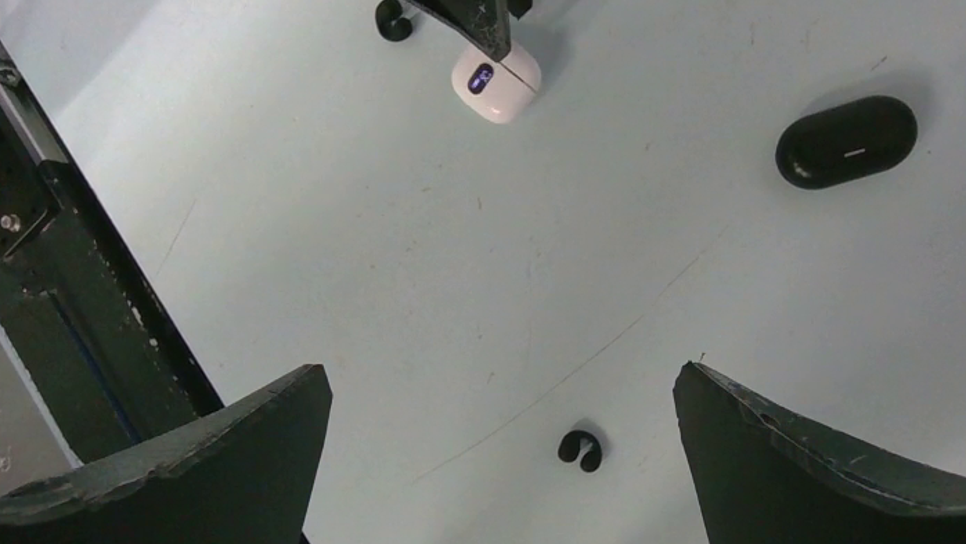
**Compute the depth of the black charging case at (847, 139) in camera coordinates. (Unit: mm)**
304 millimetres

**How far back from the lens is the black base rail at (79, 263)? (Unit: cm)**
46 centimetres

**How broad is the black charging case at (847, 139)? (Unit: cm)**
4 centimetres

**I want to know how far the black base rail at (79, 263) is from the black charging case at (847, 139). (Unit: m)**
0.54 metres

